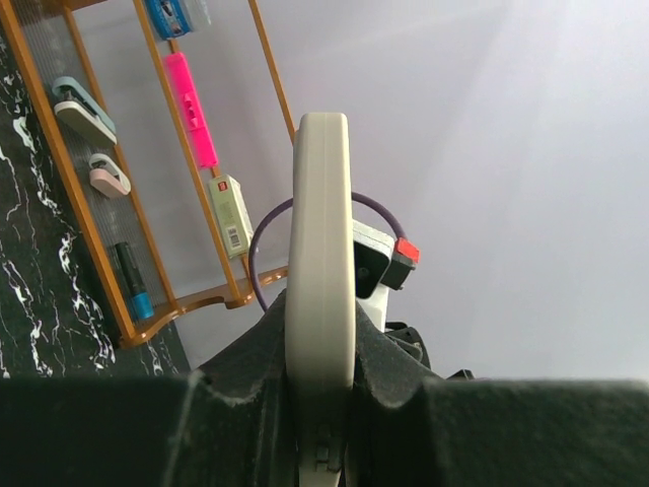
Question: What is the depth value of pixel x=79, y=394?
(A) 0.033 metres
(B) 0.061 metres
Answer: A

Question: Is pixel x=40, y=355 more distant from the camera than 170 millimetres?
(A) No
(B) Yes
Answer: B

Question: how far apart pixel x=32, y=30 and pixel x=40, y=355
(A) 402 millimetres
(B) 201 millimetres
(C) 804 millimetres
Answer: A

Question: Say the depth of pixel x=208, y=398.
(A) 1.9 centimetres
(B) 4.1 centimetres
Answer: B

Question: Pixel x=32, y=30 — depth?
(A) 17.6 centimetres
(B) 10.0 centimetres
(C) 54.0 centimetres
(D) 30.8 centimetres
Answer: C

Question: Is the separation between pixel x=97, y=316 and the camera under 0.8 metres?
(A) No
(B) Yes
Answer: B

